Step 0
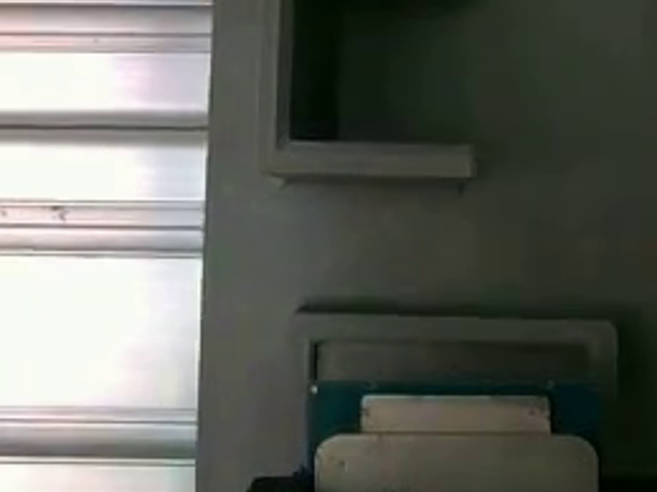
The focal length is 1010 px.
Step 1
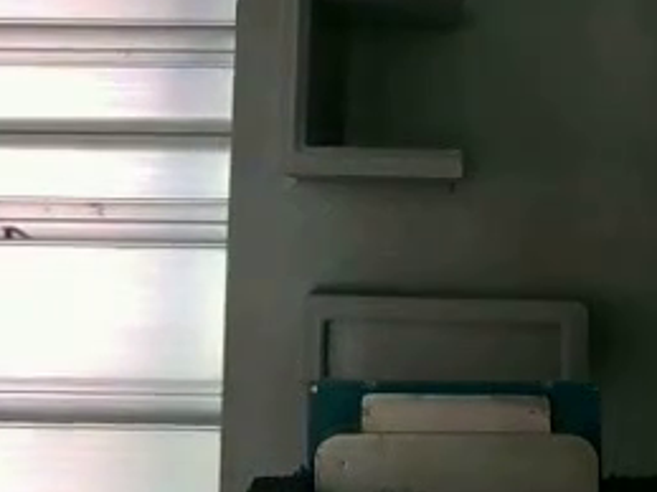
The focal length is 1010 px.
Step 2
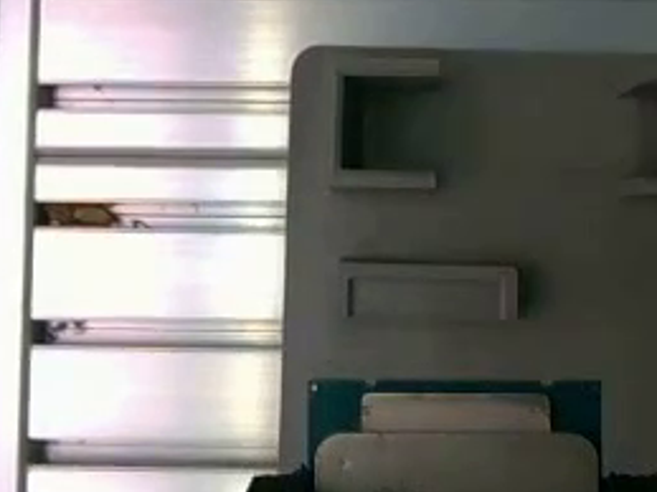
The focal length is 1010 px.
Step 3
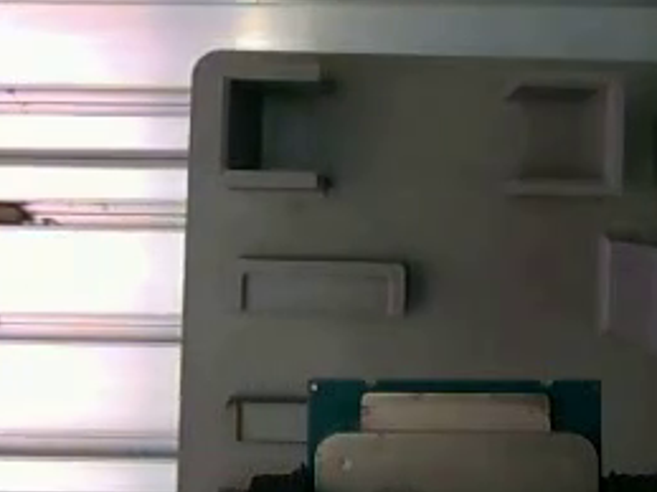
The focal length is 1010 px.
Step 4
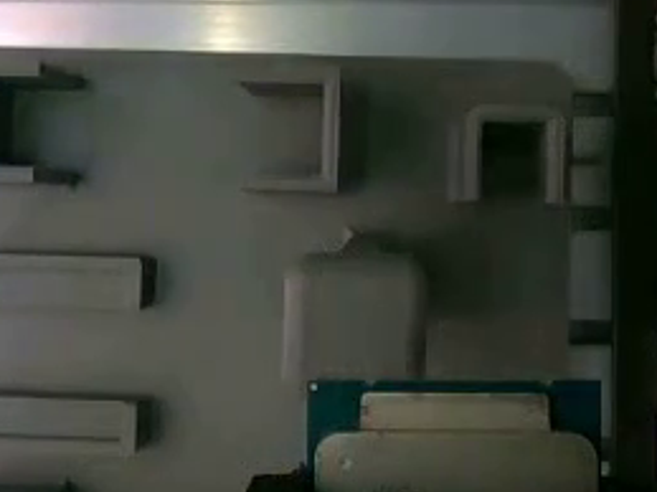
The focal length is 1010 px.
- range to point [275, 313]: 35 centimeters.
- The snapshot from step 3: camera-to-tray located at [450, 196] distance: 34 centimeters.
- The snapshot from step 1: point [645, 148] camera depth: 21 centimeters.
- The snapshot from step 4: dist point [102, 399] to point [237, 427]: 5 centimeters.
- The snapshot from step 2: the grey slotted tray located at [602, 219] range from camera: 33 centimeters.
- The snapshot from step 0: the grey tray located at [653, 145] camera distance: 18 centimeters.
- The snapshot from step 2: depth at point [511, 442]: 15 centimeters.
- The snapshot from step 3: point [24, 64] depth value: 36 centimeters.
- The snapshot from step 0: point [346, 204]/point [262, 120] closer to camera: Point [262, 120].
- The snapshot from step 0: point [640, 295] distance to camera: 19 centimeters.
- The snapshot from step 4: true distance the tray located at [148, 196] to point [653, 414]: 18 centimeters.
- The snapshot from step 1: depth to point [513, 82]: 21 centimeters.
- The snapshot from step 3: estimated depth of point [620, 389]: 34 centimeters.
